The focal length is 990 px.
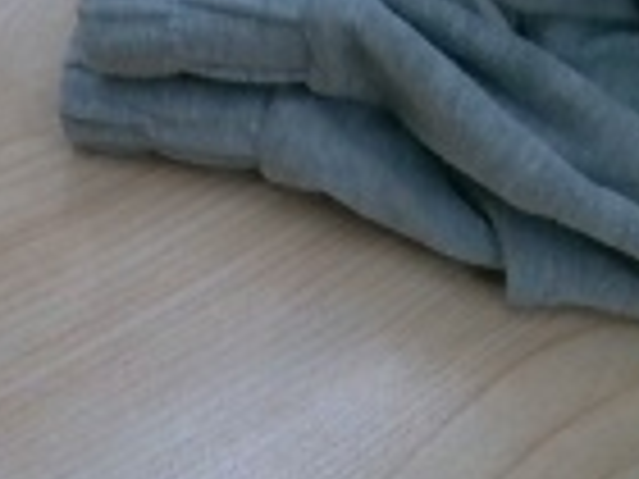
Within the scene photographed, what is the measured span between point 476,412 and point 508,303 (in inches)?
1.01

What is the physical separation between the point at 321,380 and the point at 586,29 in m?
0.080

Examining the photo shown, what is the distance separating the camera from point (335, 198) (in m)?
0.208

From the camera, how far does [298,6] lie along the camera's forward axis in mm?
185

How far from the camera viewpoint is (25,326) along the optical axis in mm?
175

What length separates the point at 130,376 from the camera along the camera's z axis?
174mm

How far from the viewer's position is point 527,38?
196 mm

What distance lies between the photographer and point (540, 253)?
0.650ft

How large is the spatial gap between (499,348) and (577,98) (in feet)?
0.156

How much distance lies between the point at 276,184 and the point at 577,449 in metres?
0.076

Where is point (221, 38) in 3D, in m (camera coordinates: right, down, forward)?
(-0.019, -0.036, 0.183)

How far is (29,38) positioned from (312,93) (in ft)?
0.220

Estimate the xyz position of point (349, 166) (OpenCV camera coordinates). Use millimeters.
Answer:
(5, -14, 195)

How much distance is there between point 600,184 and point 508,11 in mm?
36

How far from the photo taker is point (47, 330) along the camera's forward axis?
0.577 ft

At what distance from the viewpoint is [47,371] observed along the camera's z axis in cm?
17.1

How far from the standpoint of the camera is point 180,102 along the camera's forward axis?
194 millimetres

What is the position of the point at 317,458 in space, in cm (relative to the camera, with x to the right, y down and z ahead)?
(-0.1, 3.8, 17.4)
